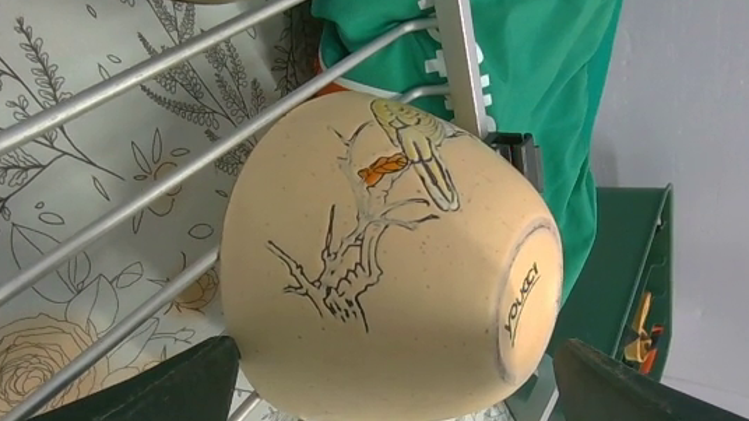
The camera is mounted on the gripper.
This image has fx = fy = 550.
gripper to the rack at (452, 18): go left or go right?
Right
The gripper tips — how far from the beige bowl at (391, 253)?
3.4 cm
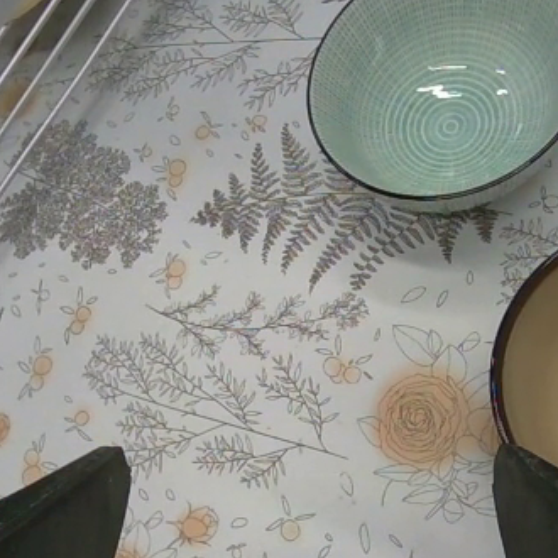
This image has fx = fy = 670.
gripper to the pale green bowl at (452, 73): go left or go right?
Right
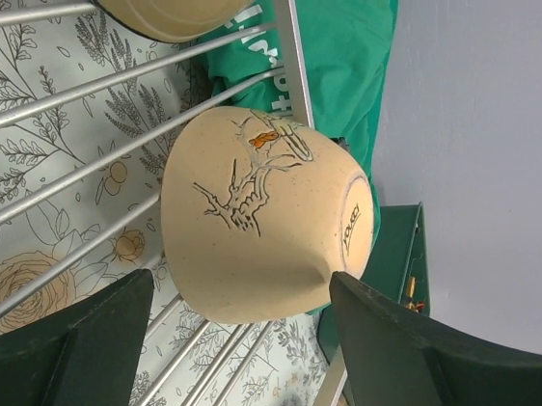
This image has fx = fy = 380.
gripper to the tan bowl at (170, 21): go left or go right?
Left
